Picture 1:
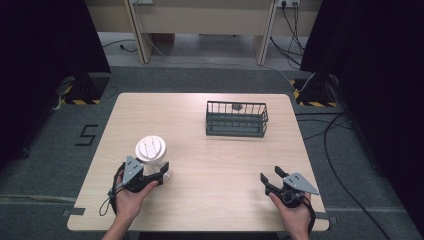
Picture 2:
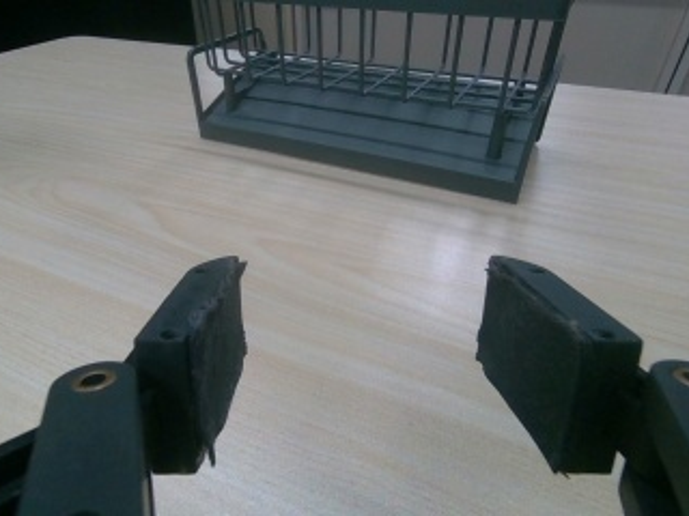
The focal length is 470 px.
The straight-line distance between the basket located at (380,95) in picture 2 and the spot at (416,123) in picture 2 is 37 millimeters.
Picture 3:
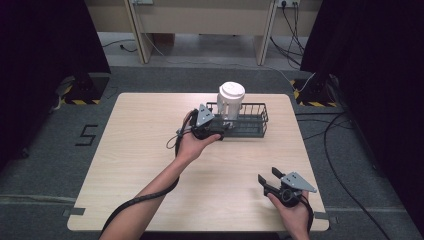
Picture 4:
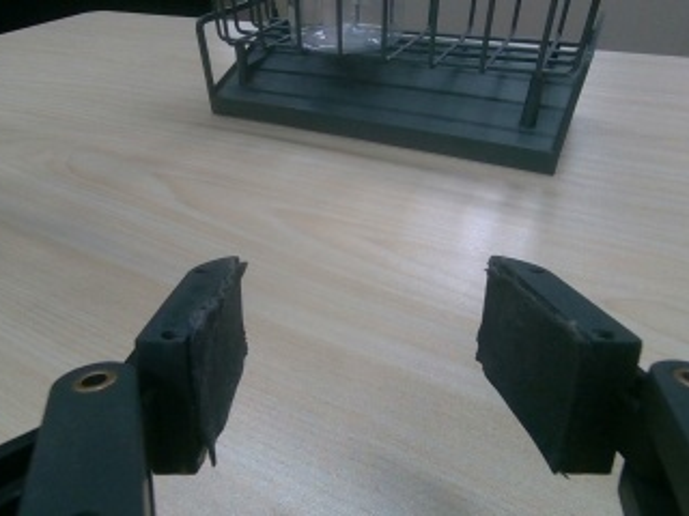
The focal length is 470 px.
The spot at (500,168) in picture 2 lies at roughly 276 millimeters from the camera.
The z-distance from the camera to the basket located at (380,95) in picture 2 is 322 millimeters.
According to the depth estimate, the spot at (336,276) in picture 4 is 197 millimeters from the camera.
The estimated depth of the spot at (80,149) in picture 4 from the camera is 288 millimeters.
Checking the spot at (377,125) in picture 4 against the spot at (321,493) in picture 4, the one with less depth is the spot at (321,493) in picture 4.
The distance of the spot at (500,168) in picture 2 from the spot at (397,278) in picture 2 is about 105 millimeters.
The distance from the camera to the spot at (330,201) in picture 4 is 241 millimeters.
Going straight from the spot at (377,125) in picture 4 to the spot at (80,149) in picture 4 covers 188 millimeters.
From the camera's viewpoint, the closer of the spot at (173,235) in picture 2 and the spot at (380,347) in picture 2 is the spot at (380,347) in picture 2.
